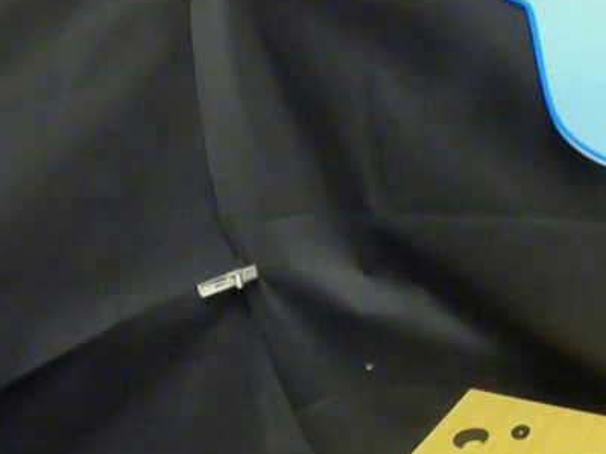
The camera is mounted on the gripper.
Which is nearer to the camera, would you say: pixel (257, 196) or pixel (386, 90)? Pixel (386, 90)
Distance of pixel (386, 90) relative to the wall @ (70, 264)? 19.0 inches
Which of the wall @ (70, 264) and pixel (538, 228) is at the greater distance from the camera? The wall @ (70, 264)
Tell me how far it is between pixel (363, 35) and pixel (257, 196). 12.7 inches
